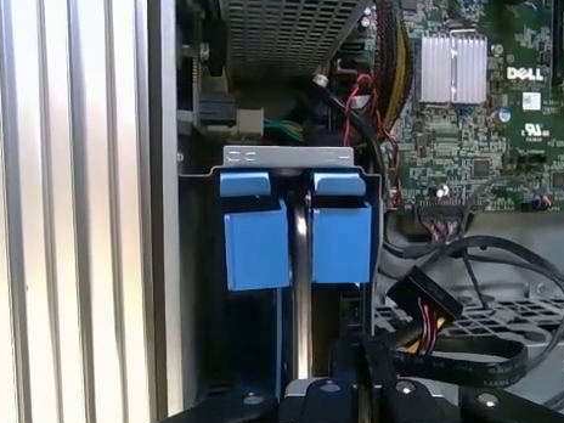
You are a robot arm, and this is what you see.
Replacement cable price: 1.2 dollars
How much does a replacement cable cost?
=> A replacement cable costs 1.2 dollars.
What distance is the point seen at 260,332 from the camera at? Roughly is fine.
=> 8 in
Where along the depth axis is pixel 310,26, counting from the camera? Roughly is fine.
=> 8 in
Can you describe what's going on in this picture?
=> The view looks into an opened computer case, with a green circuit board at the upper right and black cables running around it. Blue plastic pieces sit in a dark metal bay near the middle, and a ridged silvery panel runs down the left side. Dark gripper parts reach in from the bottom edge.
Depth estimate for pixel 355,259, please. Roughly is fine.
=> 7 in
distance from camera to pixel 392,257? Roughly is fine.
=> 12 in
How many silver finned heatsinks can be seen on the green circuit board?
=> One
